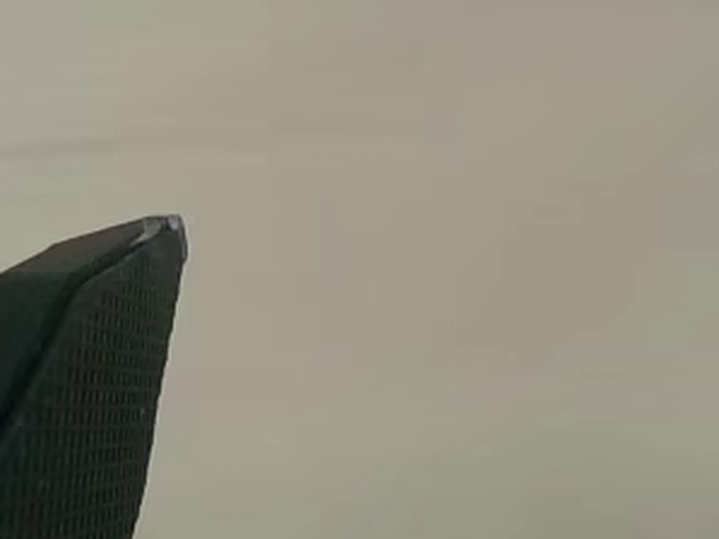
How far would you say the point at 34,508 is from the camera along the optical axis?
0.070 metres

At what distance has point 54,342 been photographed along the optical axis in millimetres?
73

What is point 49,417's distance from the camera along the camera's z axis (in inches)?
2.81

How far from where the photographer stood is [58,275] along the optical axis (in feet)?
0.267

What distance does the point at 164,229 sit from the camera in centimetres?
9.9

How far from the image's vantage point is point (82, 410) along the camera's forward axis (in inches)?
3.05
